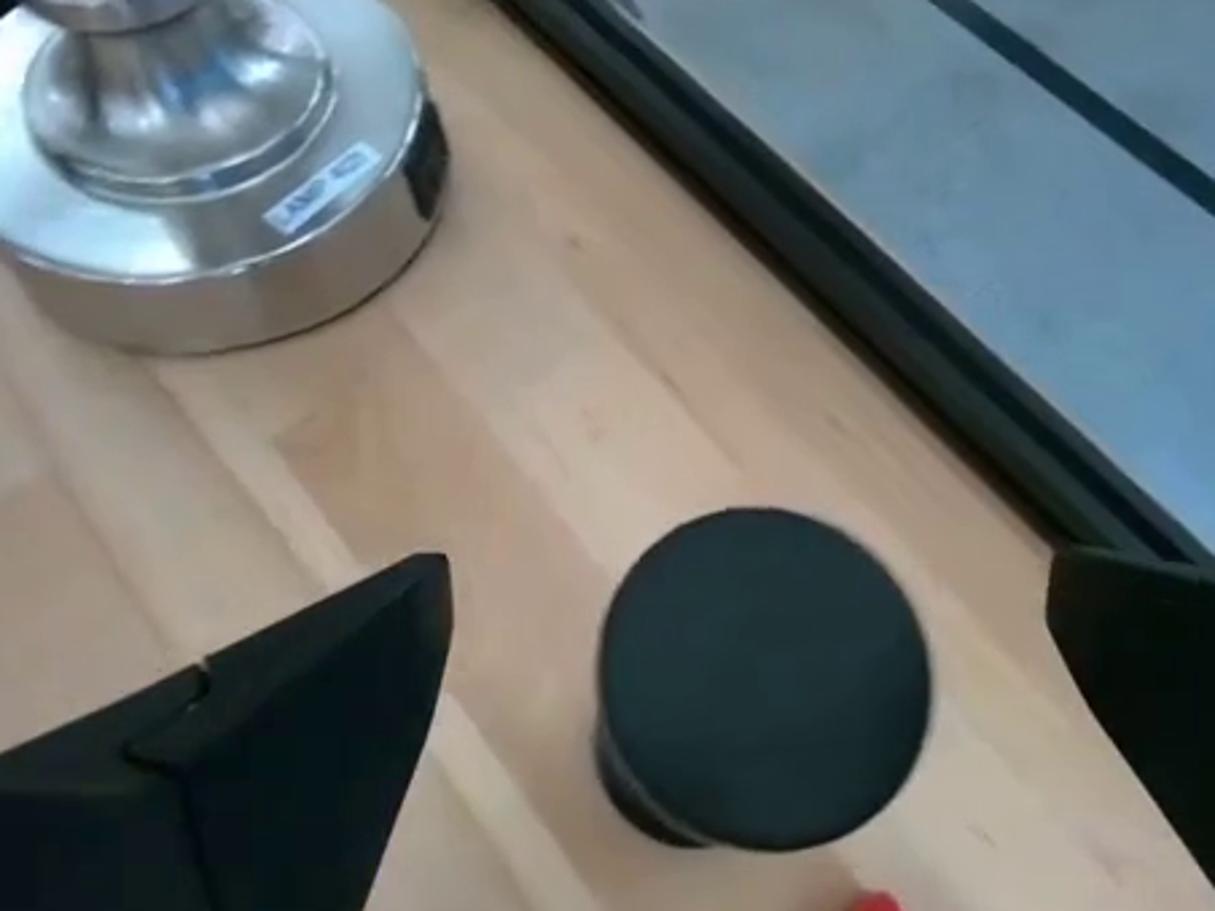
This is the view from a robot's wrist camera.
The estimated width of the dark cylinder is 4.6cm.
